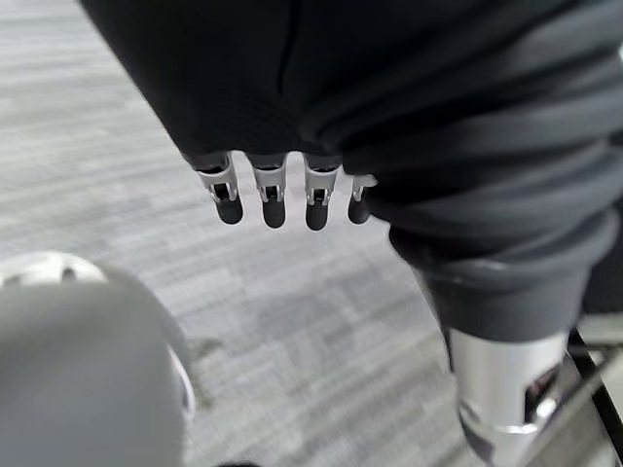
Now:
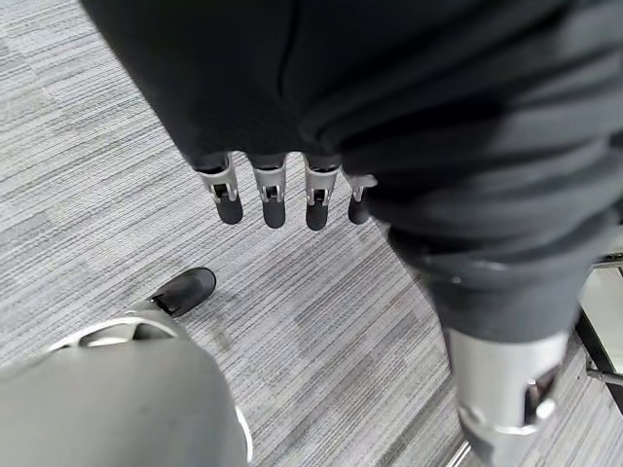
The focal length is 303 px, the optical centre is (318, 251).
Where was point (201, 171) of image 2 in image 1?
on the gripper
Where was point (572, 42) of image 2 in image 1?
on the gripper
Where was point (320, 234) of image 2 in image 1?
[363, 268]
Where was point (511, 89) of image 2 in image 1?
on the gripper
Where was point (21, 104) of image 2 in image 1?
hidden
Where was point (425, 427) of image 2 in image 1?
out of view
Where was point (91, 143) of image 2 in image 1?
hidden
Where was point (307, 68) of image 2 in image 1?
on the gripper
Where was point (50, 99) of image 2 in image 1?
hidden
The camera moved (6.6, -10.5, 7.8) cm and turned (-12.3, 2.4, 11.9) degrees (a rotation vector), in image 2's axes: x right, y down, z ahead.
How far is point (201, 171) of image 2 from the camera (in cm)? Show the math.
In image 1: it moves with the camera, so can't triangulate
Depth ≈ 13.4 cm
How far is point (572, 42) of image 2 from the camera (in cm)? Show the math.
In image 1: it moves with the camera, so can't triangulate
Depth ≈ 3.4 cm
